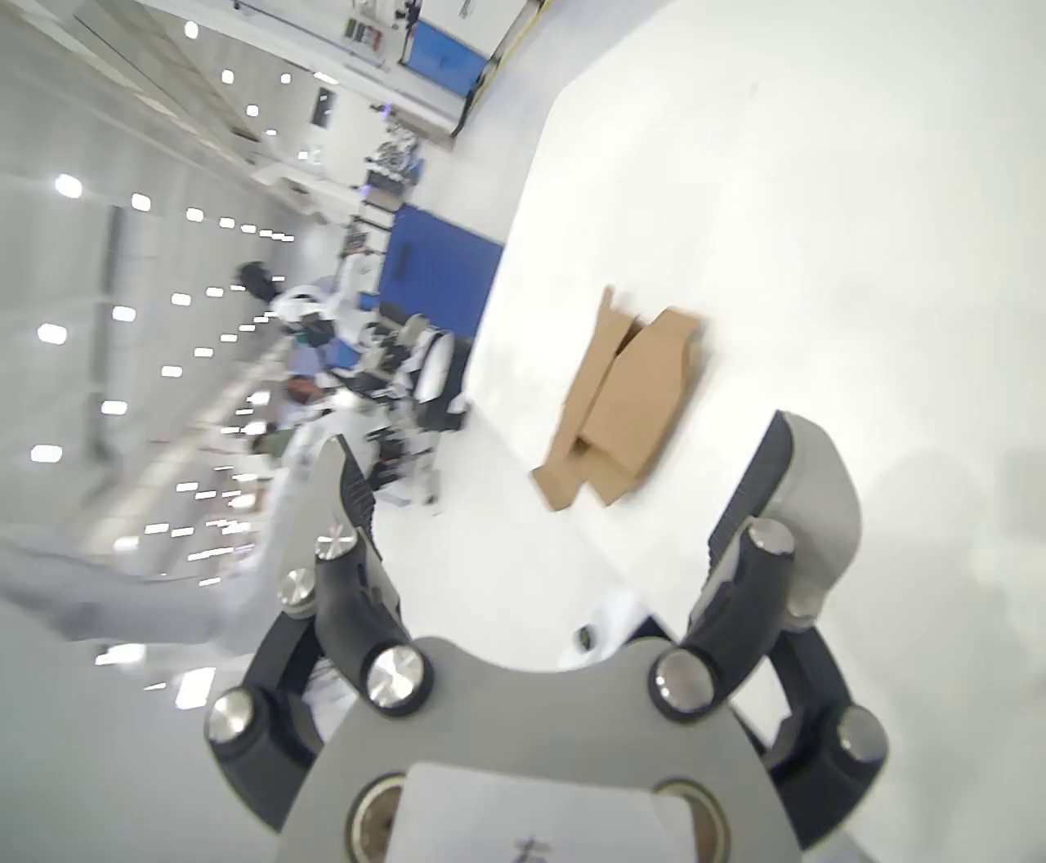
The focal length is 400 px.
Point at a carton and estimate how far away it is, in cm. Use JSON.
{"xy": [625, 401], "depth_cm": 33.8}
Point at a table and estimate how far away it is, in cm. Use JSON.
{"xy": [776, 163], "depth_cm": 28.5}
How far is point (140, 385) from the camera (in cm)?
508.8
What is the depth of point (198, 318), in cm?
557.4
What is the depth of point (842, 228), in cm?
23.5
